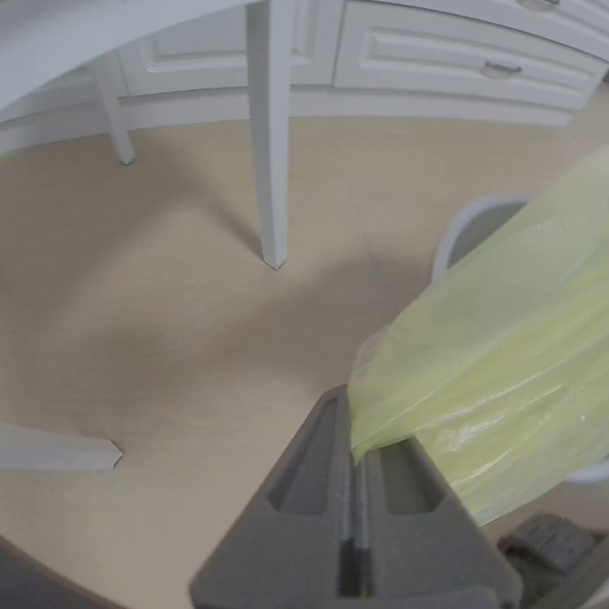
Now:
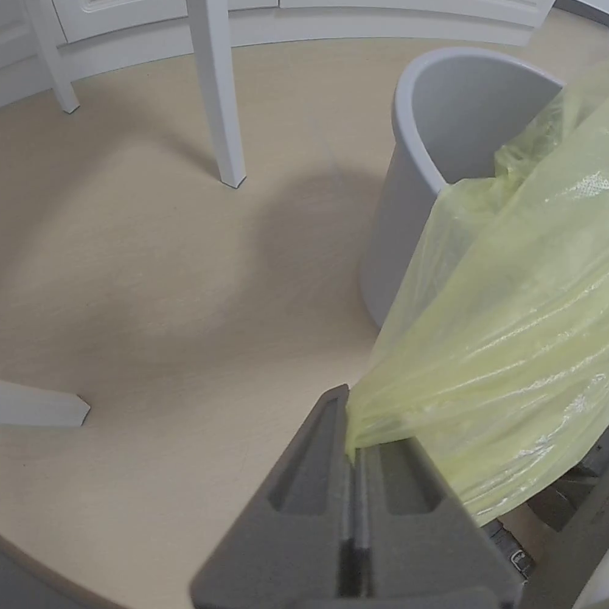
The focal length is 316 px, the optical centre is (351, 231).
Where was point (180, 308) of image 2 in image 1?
[216, 378]
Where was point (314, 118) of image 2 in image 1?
[356, 204]
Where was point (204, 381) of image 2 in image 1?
[230, 447]
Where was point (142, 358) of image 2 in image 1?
[176, 417]
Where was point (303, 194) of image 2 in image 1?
[338, 283]
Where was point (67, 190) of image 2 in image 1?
[119, 244]
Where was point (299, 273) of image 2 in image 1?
[326, 360]
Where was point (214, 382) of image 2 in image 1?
[239, 449]
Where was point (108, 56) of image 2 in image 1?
[168, 113]
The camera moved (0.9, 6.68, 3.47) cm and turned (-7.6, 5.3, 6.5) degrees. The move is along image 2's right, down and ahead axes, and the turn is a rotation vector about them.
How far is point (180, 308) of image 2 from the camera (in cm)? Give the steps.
Match in image 1: (216, 378)
Lens distortion: too large to triangulate
Estimated depth ≈ 31.2 cm
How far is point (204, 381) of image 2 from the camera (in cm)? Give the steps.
Match in image 1: (230, 447)
Lens distortion: too large to triangulate
Estimated depth ≈ 28.1 cm
